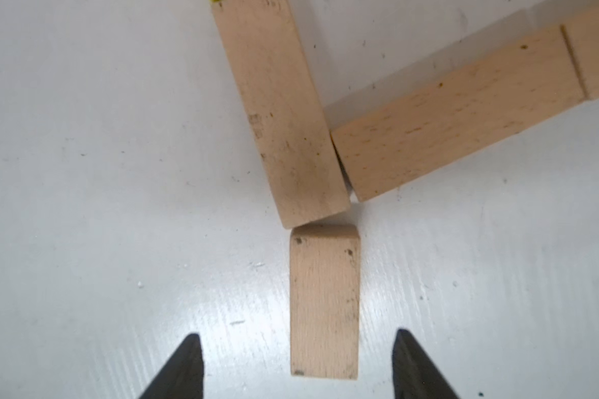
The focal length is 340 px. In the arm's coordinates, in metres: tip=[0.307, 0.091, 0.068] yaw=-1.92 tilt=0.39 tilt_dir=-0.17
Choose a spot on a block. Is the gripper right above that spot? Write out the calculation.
Block: pixel (323, 257)
Where the gripper would land: (296, 280)
Offset right in the picture ≈ 0.011 m
Offset up in the picture ≈ 0.009 m
Picture right, in the arm's axes = (cos(yaw), sin(yaw)) = (cos(-1.92), sin(-1.92)) = (-0.342, -0.940)
Picture up, in the arm's axes = (-sin(yaw), cos(yaw)) = (0.940, -0.342)
Move = offset right × picture right + offset up × picture up = 0.011 × (-0.342, -0.940) + 0.009 × (0.940, -0.342) = (0.005, -0.013) m
Goal = tip + move = (0.307, 0.091) + (0.005, -0.013) = (0.312, 0.078) m
Distance to move = √(0.005² + (-0.013)²) = 0.014 m
Lined up (within 0.02 m)? 0.014 < 0.02, so yes
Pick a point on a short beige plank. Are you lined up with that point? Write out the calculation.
Short beige plank: pixel (506, 92)
Where the gripper would land: (296, 280)
Offset right in the picture ≈ 0.078 m
Offset up in the picture ≈ 0.072 m
Picture right, in the arm's axes = (cos(yaw), sin(yaw)) = (cos(-1.92), sin(-1.92)) = (-0.342, -0.940)
Picture up, in the arm's axes = (-sin(yaw), cos(yaw)) = (0.940, -0.342)
Move = offset right × picture right + offset up × picture up = 0.078 × (-0.342, -0.940) + 0.072 × (0.940, -0.342) = (0.041, -0.098) m
Goal = tip + move = (0.307, 0.091) + (0.041, -0.098) = (0.348, -0.007) m
Distance to move = √(0.041² + (-0.098)²) = 0.106 m
Lined up (within 0.02 m)? 0.106 ≥ 0.02, so no
